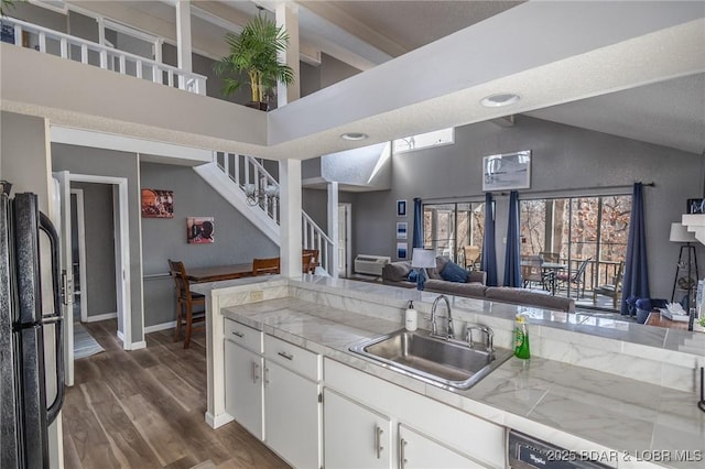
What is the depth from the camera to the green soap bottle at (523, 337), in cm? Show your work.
Edge pixels: (522, 314), (522, 359)
True span parallel to the image plane: about 21.6 cm
Span in pixels = 359 - 314 = 45 px
Focal length: about 340 px
Depth = focal length * true span / span in pixels = 340 * 21.6 / 45 = 163.2 cm
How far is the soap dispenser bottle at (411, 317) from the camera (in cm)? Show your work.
Edge pixels: (411, 300), (411, 331)
True span parallel to the image plane: about 19.5 cm
Span in pixels = 331 - 300 = 31 px
Depth = focal length * true span / span in pixels = 340 * 19.5 / 31 = 213.9 cm
